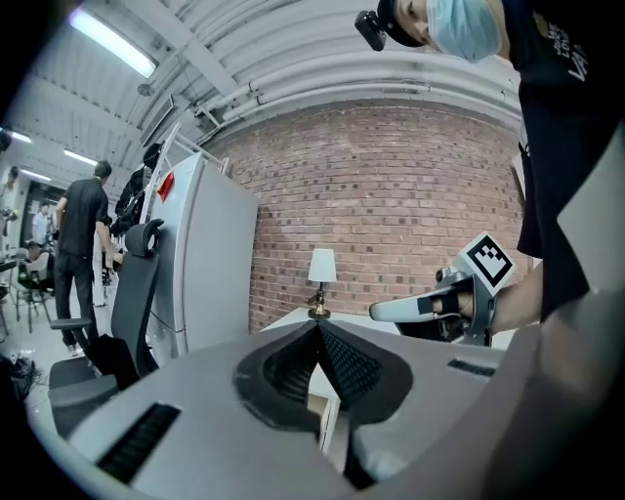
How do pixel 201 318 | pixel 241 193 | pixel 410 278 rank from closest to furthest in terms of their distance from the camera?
pixel 201 318, pixel 410 278, pixel 241 193

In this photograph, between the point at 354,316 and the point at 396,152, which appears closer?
the point at 354,316

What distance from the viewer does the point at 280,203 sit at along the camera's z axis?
3.568ft

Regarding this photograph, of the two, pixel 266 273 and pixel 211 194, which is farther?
pixel 266 273

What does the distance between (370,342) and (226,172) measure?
181.6 cm

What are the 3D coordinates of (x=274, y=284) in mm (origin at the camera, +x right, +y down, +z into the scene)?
(-283, 262, 1027)

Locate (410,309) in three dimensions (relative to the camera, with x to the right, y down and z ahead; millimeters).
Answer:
(112, 71, 147)

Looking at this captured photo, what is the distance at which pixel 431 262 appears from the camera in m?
0.760

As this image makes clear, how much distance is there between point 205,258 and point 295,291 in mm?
588

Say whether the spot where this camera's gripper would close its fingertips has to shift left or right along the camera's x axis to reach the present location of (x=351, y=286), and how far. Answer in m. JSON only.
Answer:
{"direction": "right", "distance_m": 0.219}

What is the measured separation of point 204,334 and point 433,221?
1487mm

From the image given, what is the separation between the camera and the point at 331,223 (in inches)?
37.80

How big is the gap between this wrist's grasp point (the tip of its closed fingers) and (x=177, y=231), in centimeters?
73.4

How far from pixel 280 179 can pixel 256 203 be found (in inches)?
11.37

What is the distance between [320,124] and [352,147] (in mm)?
419

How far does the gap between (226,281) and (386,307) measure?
887 millimetres

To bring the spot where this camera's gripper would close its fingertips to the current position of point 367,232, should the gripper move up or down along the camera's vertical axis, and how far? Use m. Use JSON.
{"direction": "up", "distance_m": 0.150}

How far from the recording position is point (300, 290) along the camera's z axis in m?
0.969

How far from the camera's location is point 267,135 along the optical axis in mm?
1246

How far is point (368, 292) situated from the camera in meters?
0.848

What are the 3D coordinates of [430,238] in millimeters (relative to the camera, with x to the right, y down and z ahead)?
(714, -59, 775)

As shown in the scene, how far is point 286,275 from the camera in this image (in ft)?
3.308

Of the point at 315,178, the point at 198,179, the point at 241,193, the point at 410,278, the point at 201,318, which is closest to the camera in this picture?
the point at 198,179

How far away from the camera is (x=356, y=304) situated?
85.9 cm

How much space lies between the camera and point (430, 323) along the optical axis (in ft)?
0.492

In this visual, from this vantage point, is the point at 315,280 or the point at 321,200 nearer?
the point at 315,280

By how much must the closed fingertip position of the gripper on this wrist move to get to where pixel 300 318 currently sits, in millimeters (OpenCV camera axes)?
(-84, 334, 653)
